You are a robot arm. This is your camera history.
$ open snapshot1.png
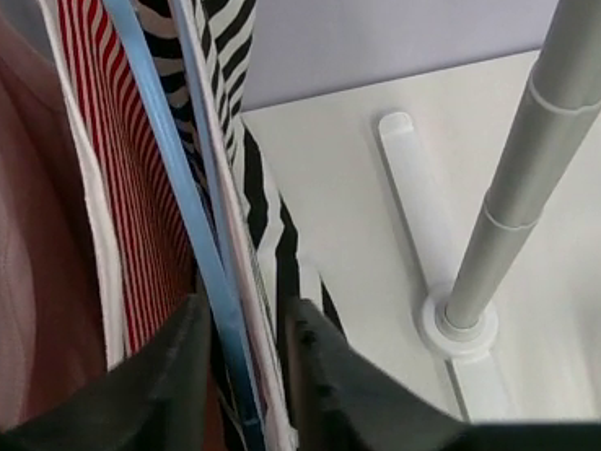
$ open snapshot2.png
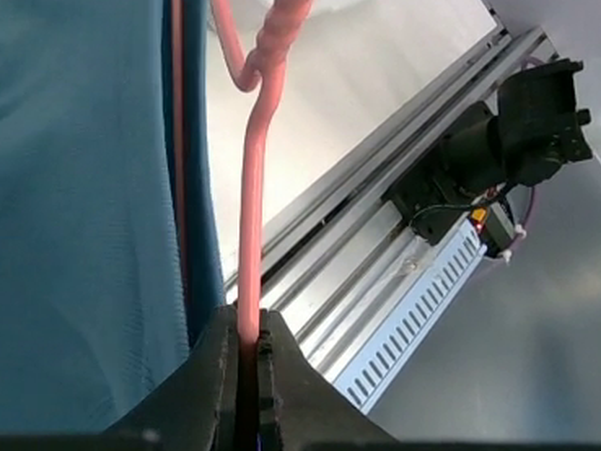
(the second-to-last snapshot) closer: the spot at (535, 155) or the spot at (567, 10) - the spot at (567, 10)
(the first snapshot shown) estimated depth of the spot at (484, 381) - 46.7 cm
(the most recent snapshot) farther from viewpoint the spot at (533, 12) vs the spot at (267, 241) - the spot at (533, 12)
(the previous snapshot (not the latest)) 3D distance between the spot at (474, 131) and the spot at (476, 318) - 19.4 cm
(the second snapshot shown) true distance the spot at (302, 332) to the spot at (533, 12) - 57.9 cm
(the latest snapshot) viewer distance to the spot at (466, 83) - 71.7 cm
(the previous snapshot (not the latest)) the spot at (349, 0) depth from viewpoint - 48.0 cm
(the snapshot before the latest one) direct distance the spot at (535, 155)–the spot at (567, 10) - 6.5 cm
